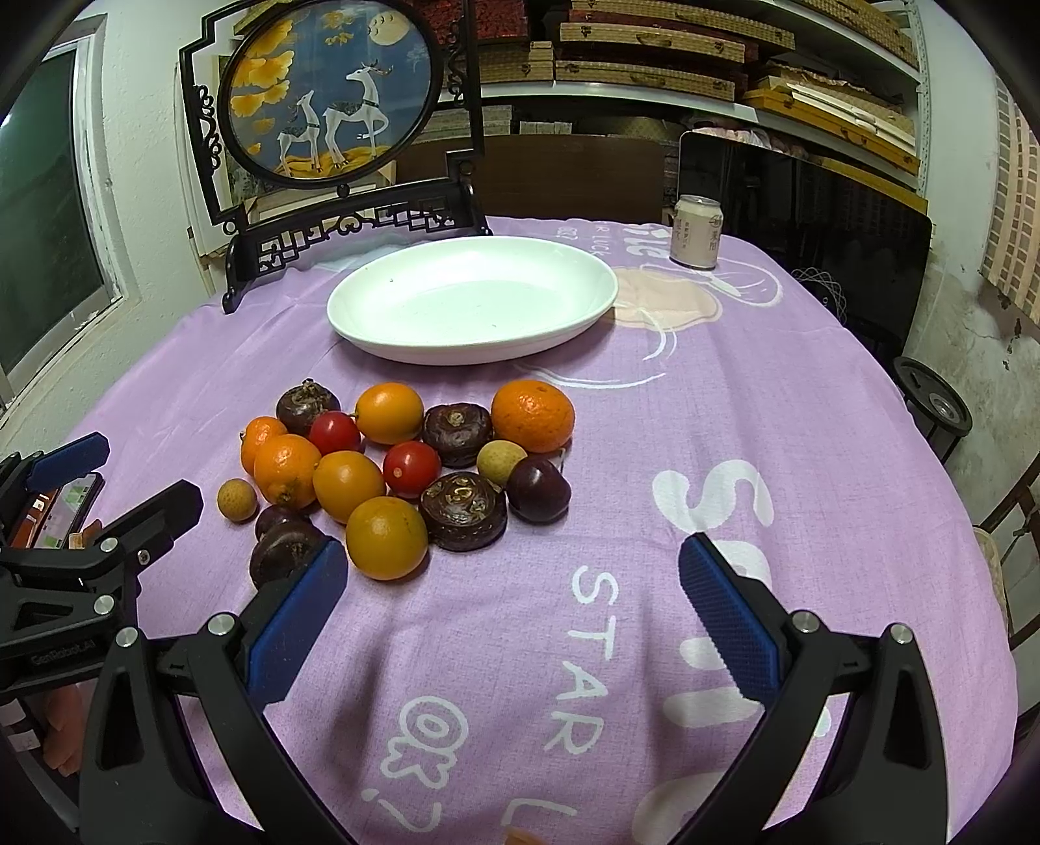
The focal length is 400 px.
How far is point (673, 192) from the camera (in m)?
0.960
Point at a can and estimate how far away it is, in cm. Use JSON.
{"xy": [697, 233], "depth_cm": 41.9}
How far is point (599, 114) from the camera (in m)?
0.934
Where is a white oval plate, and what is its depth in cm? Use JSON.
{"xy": [397, 345], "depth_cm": 24.7}
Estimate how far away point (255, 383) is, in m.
0.291
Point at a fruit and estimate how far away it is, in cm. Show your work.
Location: (403, 468)
Opposite edges: (389, 488), (430, 446)
Apparent size = √((430 - 389)² + (488 - 446)²) = 59 px
True size ≈ 2.9 cm
Depth = focal length × true size / apparent size = 400 × 2.9 / 59 = 19.7 cm
